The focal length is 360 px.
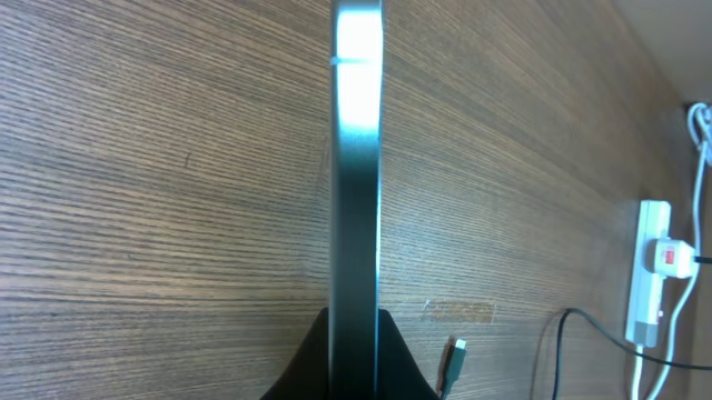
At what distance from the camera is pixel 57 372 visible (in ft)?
0.44

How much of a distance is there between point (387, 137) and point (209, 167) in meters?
0.11

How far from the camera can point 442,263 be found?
26.1 cm

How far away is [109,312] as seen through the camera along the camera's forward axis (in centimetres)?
14.3

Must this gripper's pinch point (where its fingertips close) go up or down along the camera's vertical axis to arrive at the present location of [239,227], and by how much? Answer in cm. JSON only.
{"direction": "up", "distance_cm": 2.1}

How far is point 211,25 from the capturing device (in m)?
0.16

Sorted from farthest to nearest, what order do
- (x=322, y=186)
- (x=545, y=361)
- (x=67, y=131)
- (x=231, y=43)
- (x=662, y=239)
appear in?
(x=662, y=239) > (x=545, y=361) > (x=322, y=186) > (x=231, y=43) > (x=67, y=131)

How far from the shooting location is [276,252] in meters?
0.18

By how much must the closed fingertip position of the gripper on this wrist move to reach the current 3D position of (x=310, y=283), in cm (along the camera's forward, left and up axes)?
(10.2, 2.4, -1.1)

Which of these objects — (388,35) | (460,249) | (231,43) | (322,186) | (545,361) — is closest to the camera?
(231,43)

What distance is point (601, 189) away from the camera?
1.415 ft

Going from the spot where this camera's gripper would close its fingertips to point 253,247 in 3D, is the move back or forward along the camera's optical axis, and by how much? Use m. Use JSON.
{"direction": "forward", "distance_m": 0.082}

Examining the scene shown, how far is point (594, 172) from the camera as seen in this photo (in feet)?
1.37

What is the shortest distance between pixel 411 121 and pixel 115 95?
164 mm

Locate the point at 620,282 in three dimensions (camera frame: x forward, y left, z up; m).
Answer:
(0.481, -0.355, -0.110)

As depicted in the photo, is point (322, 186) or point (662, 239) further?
point (662, 239)

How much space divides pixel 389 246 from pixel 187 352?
126 millimetres

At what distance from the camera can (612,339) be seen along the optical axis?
0.47m

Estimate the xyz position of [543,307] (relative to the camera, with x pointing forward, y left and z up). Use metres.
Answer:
(0.354, -0.185, -0.105)

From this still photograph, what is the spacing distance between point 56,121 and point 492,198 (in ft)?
0.91

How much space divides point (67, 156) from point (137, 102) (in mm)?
33

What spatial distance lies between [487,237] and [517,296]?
2.92 inches

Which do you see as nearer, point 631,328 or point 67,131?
point 67,131

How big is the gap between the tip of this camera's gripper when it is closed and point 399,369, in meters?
0.03

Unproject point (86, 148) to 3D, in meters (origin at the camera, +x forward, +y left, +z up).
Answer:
(0.137, 0.103, 0.020)

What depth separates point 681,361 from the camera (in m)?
0.69

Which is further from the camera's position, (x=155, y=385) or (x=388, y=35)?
(x=388, y=35)
